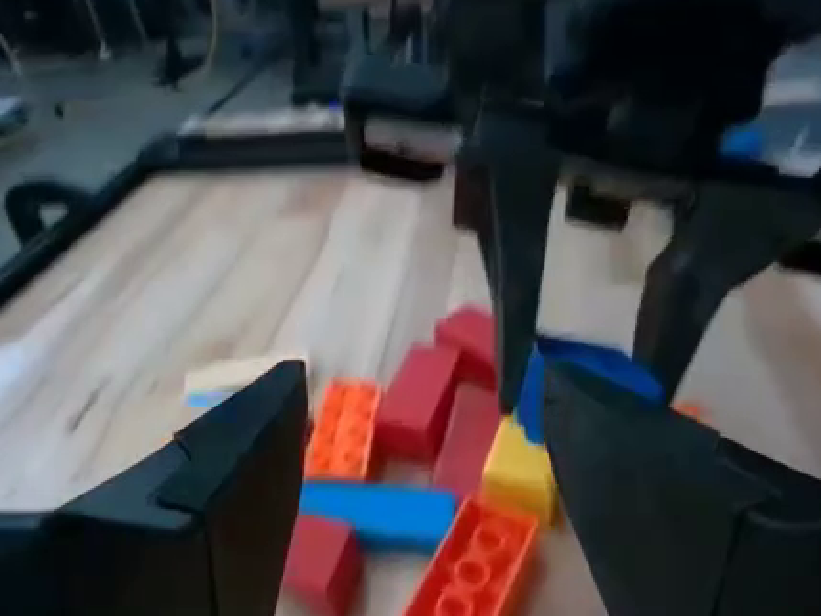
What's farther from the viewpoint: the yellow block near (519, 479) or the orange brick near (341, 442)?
the orange brick
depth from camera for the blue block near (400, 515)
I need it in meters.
0.272 meters
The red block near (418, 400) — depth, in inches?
12.2 inches
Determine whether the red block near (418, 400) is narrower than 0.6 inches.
no
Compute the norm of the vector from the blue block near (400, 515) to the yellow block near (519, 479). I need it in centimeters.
5.4 centimeters
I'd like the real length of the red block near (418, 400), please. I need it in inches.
2.4 inches
